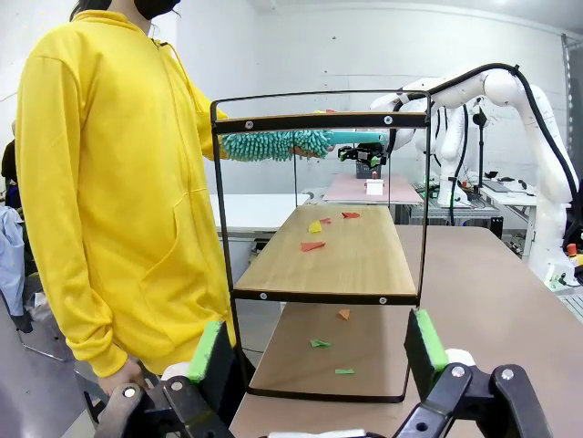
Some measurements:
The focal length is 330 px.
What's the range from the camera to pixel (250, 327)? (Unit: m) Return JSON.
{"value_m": 2.022}

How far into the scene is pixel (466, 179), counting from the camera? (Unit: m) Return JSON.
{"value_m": 2.388}

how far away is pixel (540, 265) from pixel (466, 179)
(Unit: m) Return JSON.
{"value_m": 1.766}

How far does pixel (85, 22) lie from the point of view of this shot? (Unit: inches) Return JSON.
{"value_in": 13.4}

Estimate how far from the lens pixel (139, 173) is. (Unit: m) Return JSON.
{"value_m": 0.427}

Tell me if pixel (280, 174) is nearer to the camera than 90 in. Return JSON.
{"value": false}

